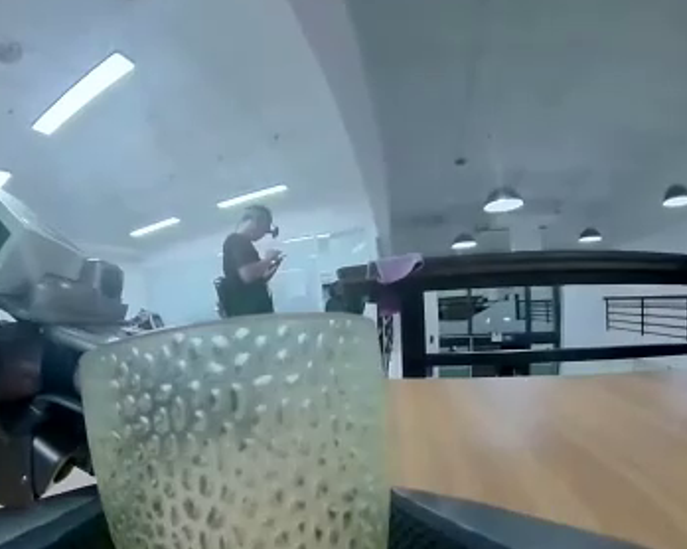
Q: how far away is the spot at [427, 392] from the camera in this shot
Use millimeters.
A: approximately 514 millimeters
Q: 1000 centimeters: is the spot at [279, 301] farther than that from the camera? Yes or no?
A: no
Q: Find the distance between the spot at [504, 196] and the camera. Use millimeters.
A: approximately 3913 millimeters
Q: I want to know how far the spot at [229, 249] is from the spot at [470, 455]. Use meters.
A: approximately 1.871 meters
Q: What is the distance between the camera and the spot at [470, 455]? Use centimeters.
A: approximately 26.9 centimeters
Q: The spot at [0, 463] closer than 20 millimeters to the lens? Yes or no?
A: no
